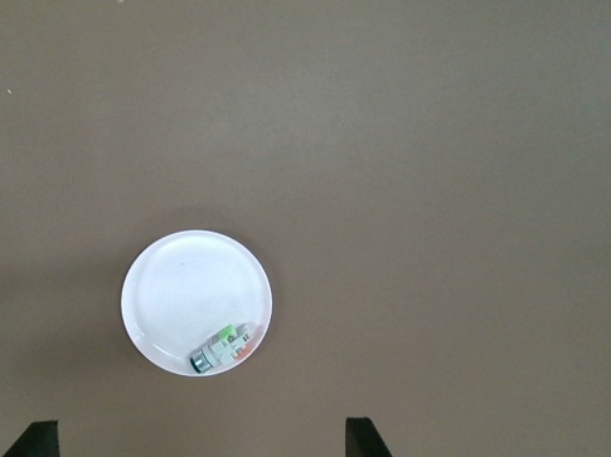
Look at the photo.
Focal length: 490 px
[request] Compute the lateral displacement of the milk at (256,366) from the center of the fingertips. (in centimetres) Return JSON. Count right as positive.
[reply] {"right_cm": null}
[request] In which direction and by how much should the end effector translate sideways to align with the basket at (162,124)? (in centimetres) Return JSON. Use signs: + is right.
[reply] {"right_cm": null}
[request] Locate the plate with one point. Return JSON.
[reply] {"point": [188, 287]}
